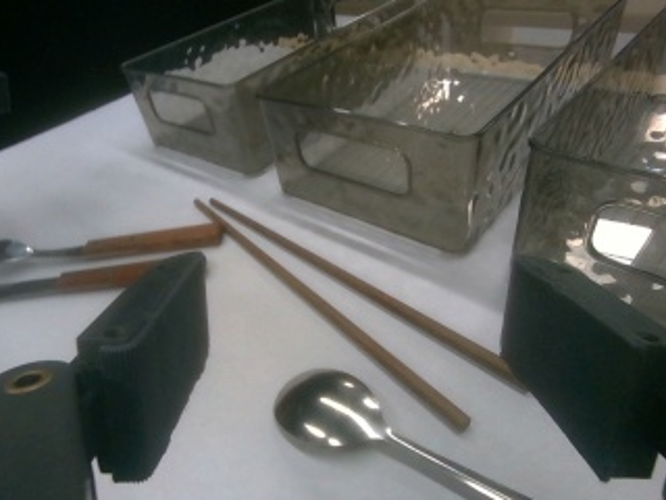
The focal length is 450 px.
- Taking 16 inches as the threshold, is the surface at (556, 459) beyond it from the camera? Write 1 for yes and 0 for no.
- 0
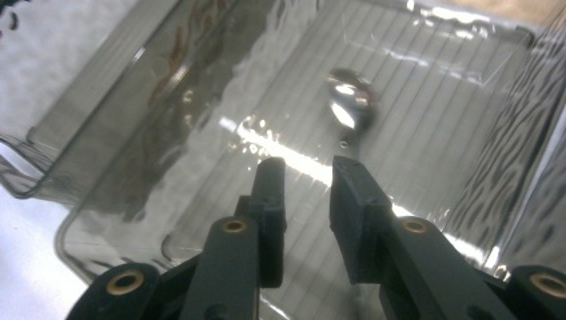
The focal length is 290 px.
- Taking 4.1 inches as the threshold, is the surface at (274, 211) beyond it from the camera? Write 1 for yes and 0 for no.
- 0
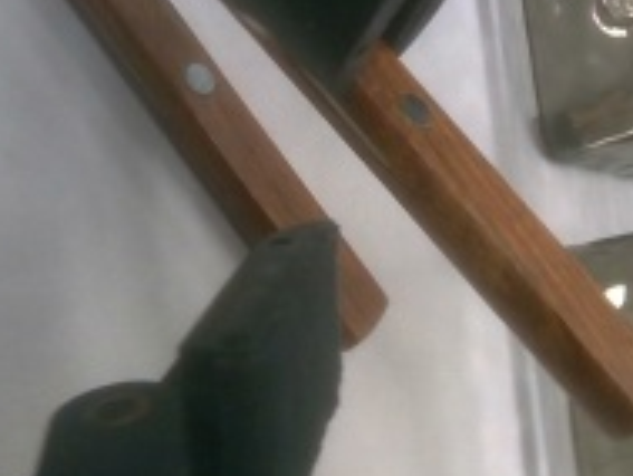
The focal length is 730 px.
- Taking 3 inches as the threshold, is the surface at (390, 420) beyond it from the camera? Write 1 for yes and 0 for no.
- 1
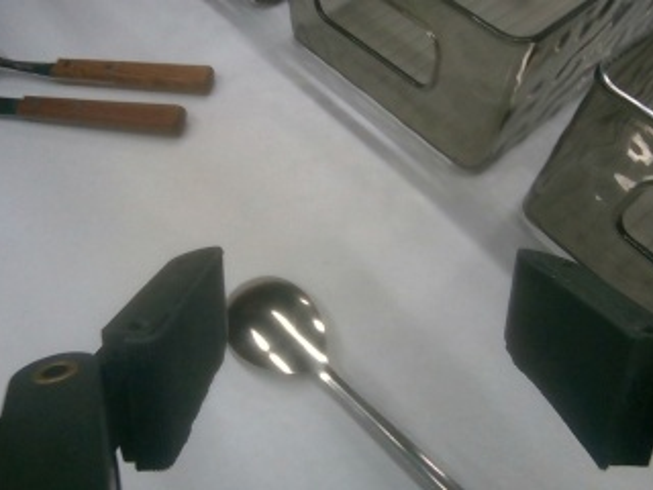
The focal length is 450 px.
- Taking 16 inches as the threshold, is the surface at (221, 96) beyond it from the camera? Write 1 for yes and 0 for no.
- 0
